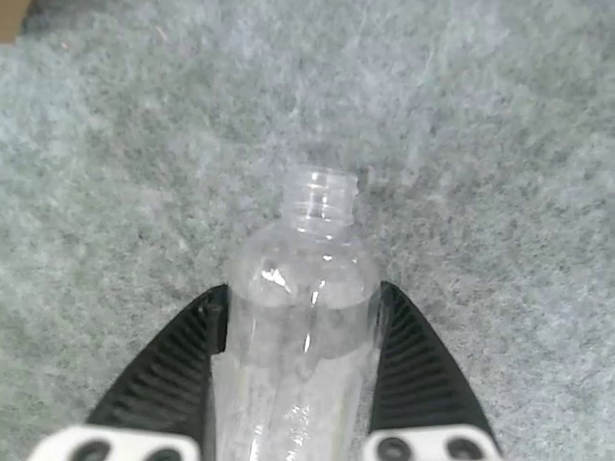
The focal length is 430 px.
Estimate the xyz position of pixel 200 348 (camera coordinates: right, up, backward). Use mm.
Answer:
(-27, -28, -103)

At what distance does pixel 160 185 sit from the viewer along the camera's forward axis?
0.410 feet

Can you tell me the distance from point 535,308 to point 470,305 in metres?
0.023

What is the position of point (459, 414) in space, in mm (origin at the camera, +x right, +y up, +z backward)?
(28, -35, -84)

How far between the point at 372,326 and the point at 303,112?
0.067m

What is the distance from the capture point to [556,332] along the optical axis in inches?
5.94

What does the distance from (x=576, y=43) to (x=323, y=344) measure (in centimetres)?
11.0

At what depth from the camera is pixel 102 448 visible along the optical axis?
0.234 ft

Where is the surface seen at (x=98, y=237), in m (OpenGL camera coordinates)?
(-0.065, -0.002, -0.130)

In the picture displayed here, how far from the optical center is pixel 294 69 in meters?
0.115

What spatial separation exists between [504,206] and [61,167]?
0.129 meters

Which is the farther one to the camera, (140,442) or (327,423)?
(327,423)

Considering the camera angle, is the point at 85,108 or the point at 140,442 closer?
the point at 140,442

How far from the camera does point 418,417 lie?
84 millimetres

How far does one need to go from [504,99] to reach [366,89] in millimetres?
38

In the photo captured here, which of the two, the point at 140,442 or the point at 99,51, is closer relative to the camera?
the point at 140,442

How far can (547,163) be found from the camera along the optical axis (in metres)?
0.127

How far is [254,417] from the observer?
0.471 feet

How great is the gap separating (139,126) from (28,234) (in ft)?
0.159

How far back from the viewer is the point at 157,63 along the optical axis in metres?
0.113

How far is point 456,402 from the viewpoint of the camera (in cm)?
8.7
